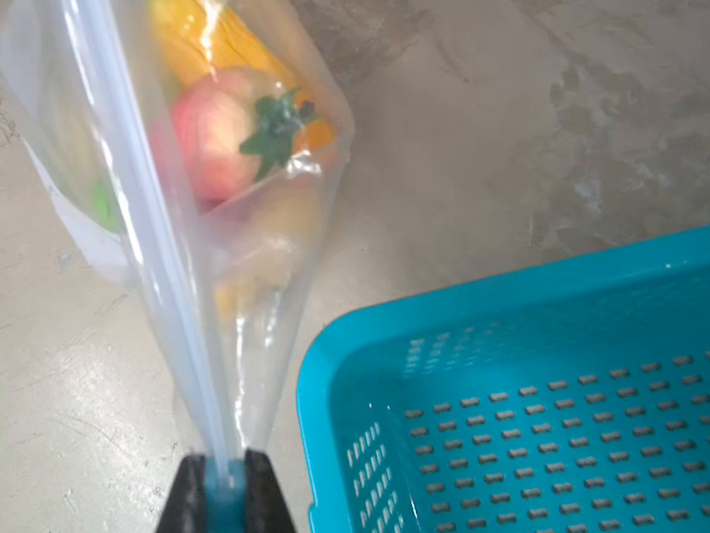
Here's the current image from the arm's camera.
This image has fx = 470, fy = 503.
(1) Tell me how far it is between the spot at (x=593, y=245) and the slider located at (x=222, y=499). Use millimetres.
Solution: 282
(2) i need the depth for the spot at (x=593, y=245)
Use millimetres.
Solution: 317
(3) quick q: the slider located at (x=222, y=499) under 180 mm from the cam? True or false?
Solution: true
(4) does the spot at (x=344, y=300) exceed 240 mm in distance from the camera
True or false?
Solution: true
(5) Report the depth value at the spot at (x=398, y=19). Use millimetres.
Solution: 339
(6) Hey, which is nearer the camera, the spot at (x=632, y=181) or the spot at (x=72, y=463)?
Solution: spot at (x=72, y=463)
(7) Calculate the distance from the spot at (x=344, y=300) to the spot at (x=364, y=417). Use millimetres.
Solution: 79
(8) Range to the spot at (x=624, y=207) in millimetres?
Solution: 322
